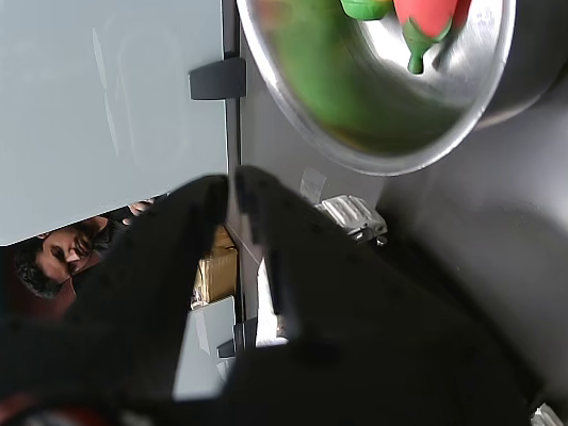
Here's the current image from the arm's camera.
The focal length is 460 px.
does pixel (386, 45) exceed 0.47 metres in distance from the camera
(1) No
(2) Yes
(1)
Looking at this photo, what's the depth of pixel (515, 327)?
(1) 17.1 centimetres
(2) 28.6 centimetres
(2)
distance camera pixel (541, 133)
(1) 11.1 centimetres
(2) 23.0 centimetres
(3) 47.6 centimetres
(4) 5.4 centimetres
(2)
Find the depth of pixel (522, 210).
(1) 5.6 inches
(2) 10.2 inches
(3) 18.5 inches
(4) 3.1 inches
(2)
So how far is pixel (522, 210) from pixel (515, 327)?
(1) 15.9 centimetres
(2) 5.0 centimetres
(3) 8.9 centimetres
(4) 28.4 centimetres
(3)
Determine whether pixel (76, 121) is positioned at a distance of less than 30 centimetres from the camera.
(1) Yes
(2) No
(2)
